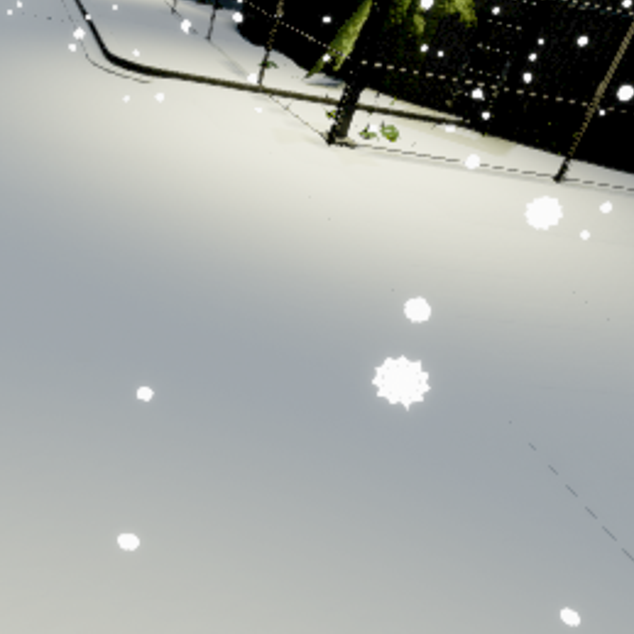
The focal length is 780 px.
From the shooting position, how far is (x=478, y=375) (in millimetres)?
8480

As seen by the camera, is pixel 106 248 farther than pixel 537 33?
No

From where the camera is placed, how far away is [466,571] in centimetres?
563

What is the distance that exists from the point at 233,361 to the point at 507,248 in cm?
667

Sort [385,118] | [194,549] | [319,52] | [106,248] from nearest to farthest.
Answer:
[194,549] → [106,248] → [385,118] → [319,52]

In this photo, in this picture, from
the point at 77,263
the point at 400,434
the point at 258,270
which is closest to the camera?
the point at 400,434

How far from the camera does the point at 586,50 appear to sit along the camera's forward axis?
18965 mm

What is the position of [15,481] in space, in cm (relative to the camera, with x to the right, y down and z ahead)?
(-199, 109, 486)

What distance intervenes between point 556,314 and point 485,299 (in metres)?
0.92

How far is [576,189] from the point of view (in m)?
17.0

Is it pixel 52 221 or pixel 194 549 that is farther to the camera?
pixel 52 221

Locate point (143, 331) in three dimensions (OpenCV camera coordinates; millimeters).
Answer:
(-1638, 138, 7160)

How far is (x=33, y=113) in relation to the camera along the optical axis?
12305mm

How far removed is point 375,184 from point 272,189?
2323 millimetres

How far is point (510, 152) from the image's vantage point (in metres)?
18.7

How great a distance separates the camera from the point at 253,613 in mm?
4584

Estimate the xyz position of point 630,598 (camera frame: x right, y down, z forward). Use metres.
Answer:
(2.10, 1.98, 5.98)

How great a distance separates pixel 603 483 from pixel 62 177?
721 centimetres

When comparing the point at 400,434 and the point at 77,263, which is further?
the point at 77,263

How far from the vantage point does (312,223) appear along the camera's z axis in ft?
36.9

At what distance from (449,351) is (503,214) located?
229 inches

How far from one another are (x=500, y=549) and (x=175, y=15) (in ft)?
75.6

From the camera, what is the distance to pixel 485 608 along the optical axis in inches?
211
